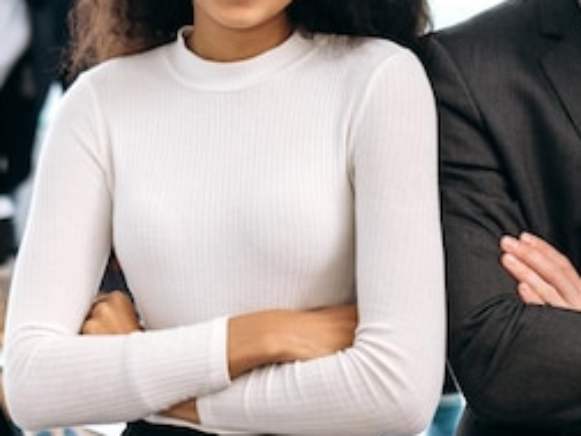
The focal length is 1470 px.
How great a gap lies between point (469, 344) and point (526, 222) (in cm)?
18

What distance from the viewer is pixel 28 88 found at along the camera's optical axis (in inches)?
151

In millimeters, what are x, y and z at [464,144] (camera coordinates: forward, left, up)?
(1630, -194, 82)

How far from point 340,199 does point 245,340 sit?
0.59 feet

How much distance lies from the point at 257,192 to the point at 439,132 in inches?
9.2

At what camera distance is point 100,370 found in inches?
61.5

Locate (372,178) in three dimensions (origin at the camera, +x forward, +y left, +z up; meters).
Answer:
(1.53, -0.09, 0.04)

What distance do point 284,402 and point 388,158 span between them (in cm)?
27

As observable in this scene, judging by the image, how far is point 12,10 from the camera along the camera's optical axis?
3.67 metres

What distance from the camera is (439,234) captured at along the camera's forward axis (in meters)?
1.56

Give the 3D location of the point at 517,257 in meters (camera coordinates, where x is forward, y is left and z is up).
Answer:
(1.60, -0.25, -0.04)

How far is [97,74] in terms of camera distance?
1.68 meters

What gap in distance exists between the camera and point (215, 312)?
5.25 feet

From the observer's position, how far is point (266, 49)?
166 centimetres

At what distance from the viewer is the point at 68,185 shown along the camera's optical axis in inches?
63.5

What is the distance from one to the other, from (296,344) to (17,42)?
7.76 ft

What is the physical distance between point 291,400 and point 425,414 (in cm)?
14

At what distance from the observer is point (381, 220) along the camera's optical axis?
1516mm
